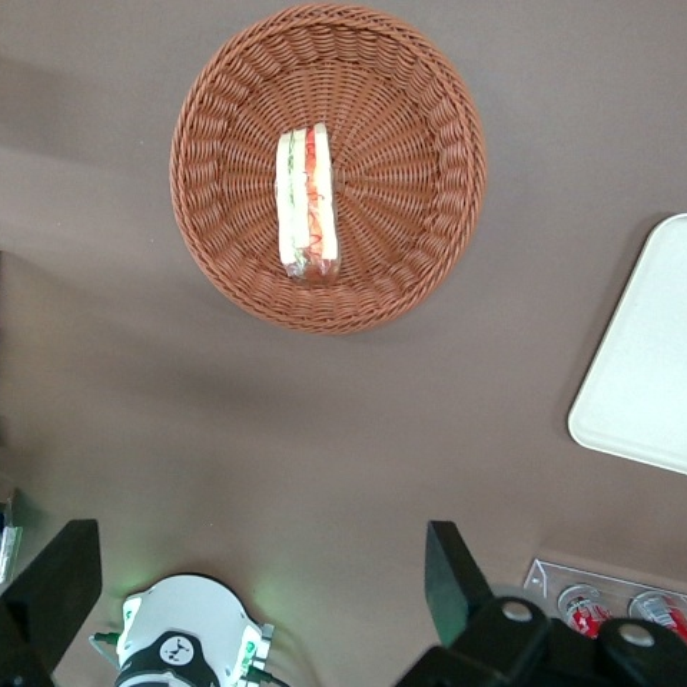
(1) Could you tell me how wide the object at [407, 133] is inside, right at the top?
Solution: Around 11 in.
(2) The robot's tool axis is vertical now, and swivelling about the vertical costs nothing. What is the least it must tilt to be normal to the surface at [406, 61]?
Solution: Around 62°.
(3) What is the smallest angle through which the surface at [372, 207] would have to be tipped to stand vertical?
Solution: Around 89°.
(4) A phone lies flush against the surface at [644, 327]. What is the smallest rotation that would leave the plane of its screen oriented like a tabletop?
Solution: Around 1°.
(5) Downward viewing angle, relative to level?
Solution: Around 74°.
